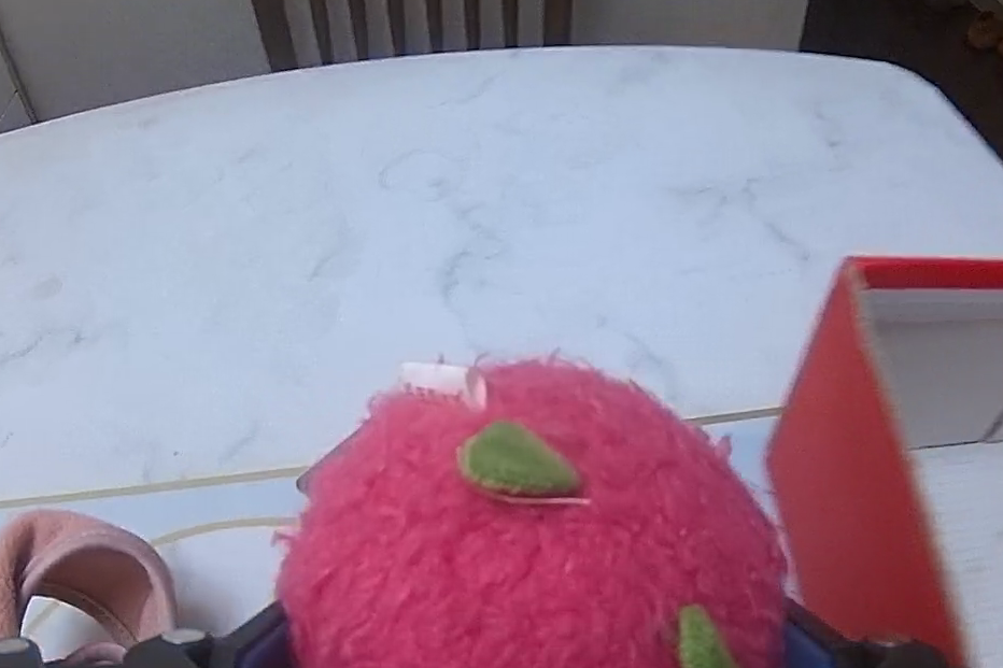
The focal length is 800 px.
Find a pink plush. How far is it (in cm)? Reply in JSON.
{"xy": [485, 652], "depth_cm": 10.2}
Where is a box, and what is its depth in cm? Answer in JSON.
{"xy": [940, 380], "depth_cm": 25.3}
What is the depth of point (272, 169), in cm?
38.8
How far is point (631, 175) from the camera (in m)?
0.383
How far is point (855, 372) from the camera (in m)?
0.189
